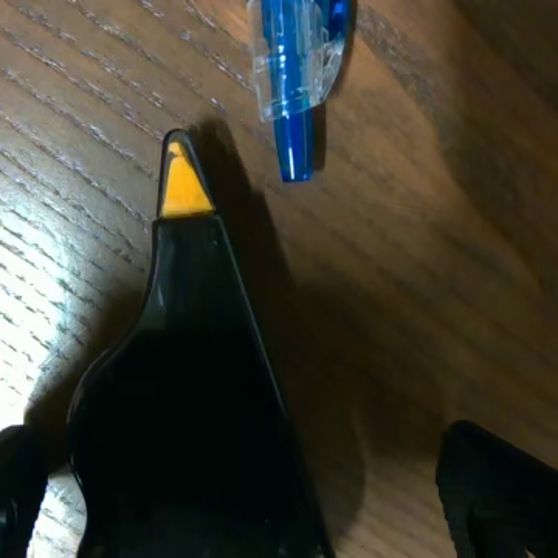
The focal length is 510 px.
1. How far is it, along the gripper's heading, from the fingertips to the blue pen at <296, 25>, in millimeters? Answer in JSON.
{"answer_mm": 15}
